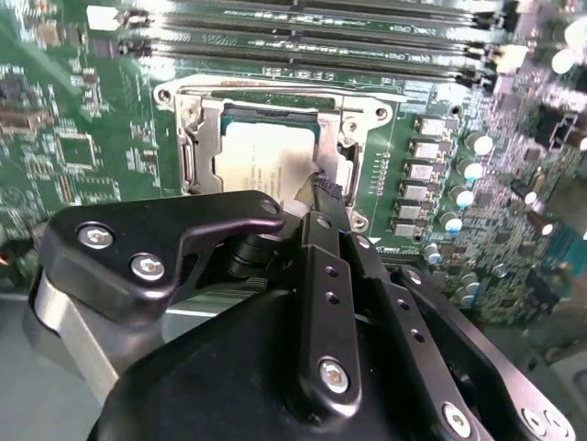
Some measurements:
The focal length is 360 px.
Question: depth of the spot at pixel (257, 412)
In cm, please.
Answer: 6.0cm

Question: Depth to the spot at pixel (280, 15), please. In cm, please.
Answer: 13.7cm

Question: How far is the spot at pixel (133, 293) to the spot at pixel (382, 31) in cm?
Answer: 13.0cm

Question: Distance, the spot at pixel (257, 412) to the spot at pixel (392, 152) in cm?
Answer: 13.3cm

Question: Does the spot at pixel (382, 31) appear deeper in the image than the spot at pixel (371, 373)? Answer yes or no.
Answer: yes

Question: how far away is the spot at pixel (392, 152) from the camera in this shot
In cm, please.
Answer: 16.6cm

Question: i need the depth for the spot at pixel (130, 240)
In cm, please.
Answer: 7.6cm

